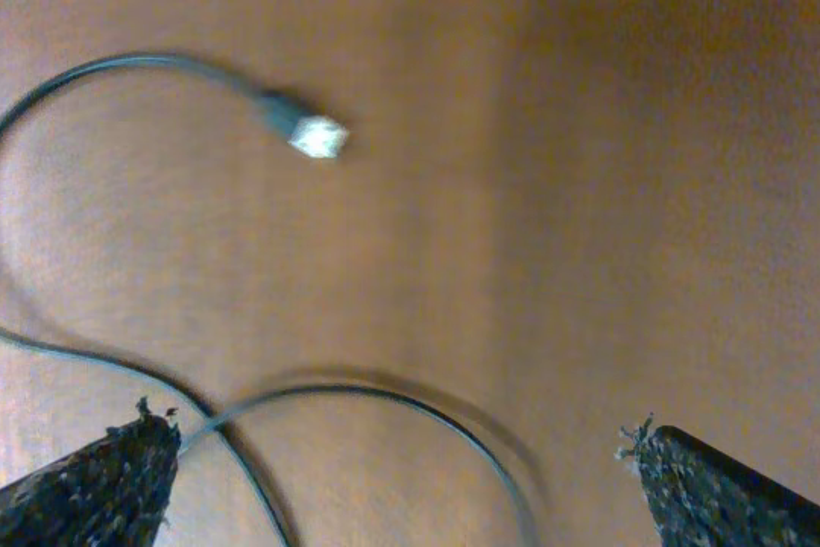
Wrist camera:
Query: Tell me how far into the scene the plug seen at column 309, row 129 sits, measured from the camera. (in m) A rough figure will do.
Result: 0.20
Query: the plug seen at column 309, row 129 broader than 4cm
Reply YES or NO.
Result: NO.
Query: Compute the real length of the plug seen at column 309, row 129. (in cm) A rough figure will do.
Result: 4
